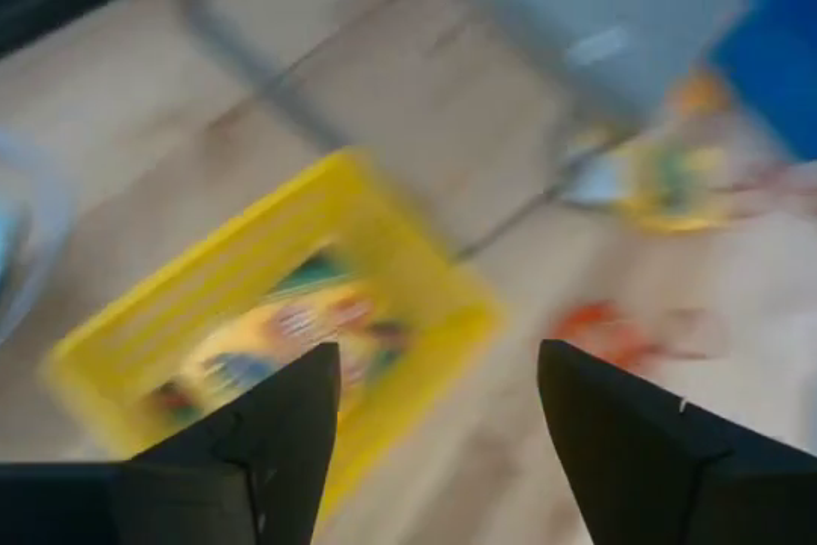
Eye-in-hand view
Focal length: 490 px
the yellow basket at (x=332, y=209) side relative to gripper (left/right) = left
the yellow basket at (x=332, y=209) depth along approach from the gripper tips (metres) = 0.155
